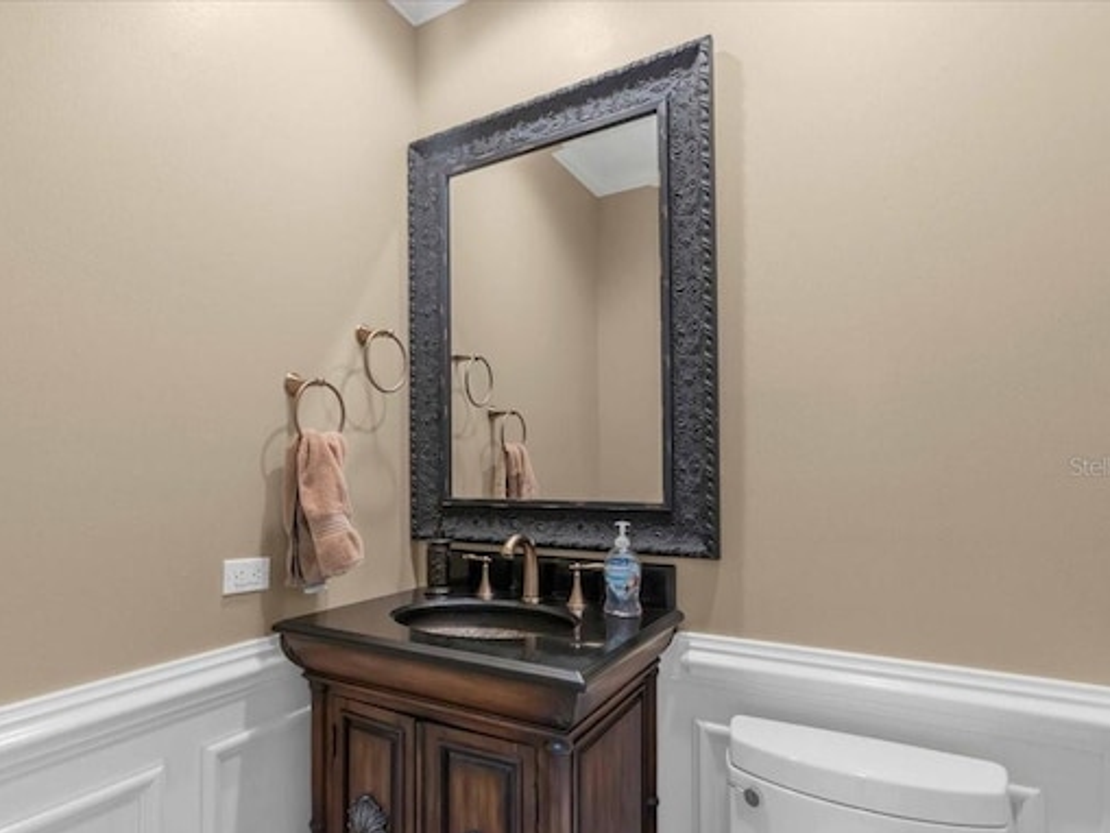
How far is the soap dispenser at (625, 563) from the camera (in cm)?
145.1
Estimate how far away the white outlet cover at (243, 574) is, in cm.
145.6
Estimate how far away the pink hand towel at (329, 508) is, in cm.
149.9
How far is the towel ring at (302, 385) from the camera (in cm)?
156.2
